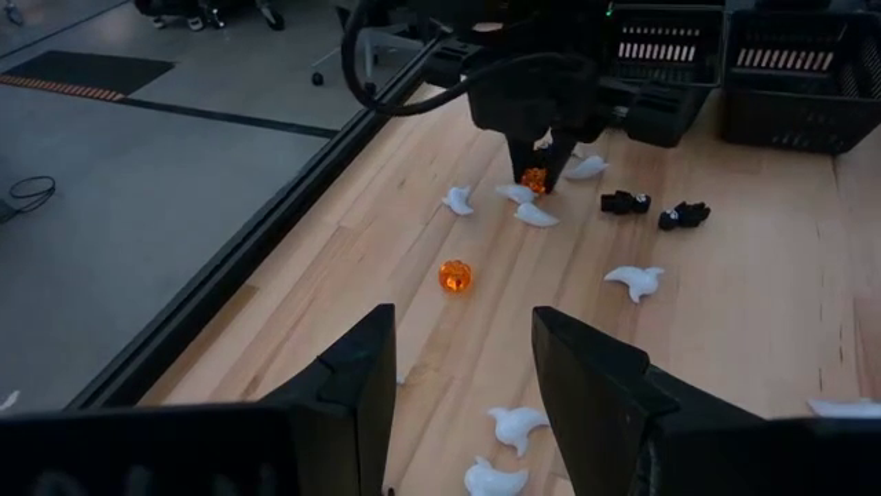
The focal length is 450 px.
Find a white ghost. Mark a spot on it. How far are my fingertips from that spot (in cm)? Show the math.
Where the fingertips would meet: at (484, 330), depth ≈ 11.0 cm
White ghost: at (521, 419), depth ≈ 23.7 cm
Forward = object depth - fingertip depth = 23.7 - 11.0 = 12.7 cm
Right of the fingertips ≈ 3.1 cm
Down from the fingertips ≈ 7.0 cm
Distance = √(forward² + right² + down²) = √(12.7² + 3.1² + 7.0²) = 14.8 cm
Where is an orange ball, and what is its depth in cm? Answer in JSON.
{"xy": [454, 274], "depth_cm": 30.4}
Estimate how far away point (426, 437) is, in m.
0.242
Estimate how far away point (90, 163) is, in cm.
225.7
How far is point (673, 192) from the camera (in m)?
0.341
